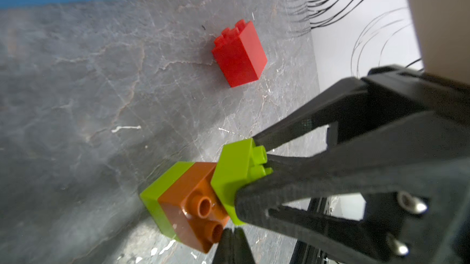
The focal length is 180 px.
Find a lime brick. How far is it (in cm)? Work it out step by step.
Pixel: (239, 168)
Edges: (223, 204), (255, 145)
Size in pixels = √((255 - 223)² + (204 - 145)²) = 67 px
True size ≈ 3.5 cm
Distance = focal length · true size / size in pixels = 180 · 3.5 / 67 = 9.4 cm
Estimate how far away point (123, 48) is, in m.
0.104
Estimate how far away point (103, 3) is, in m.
0.097
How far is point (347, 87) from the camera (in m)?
0.102
